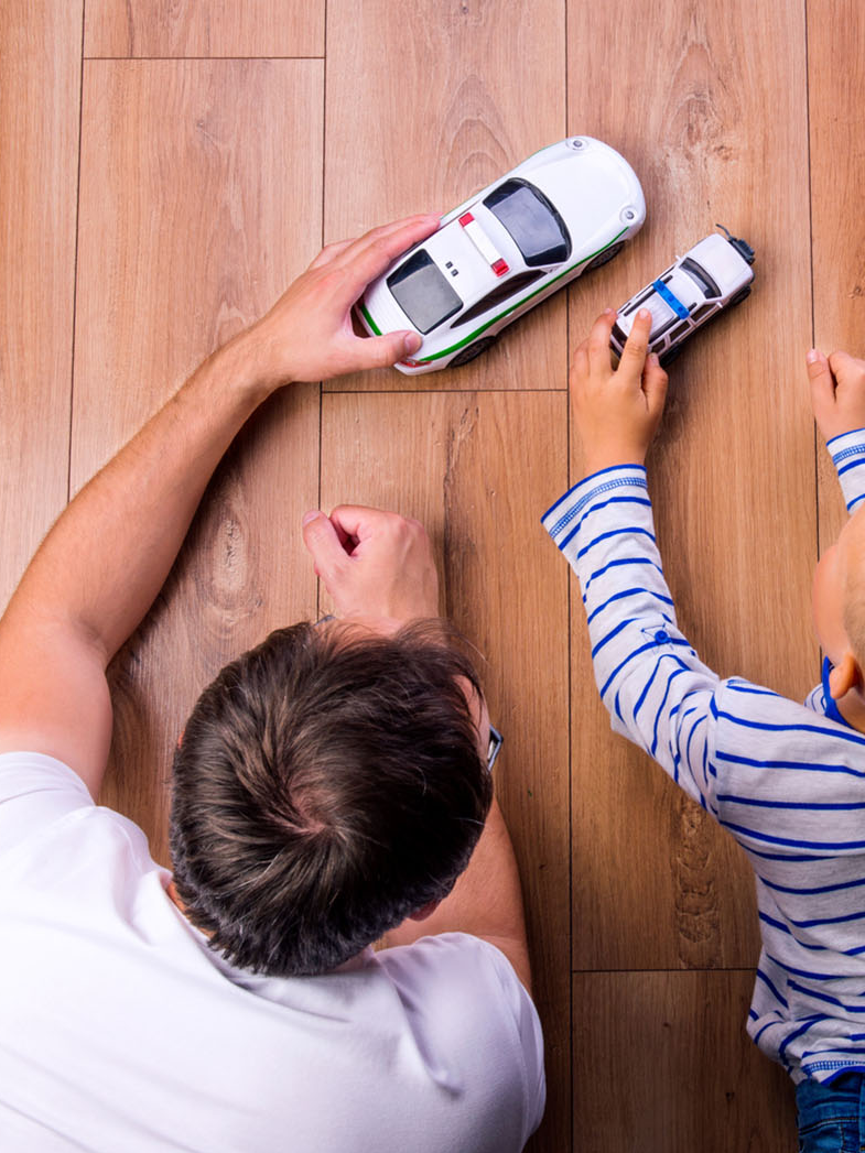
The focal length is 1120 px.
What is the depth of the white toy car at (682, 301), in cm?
100.6
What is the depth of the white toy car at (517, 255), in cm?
99.7
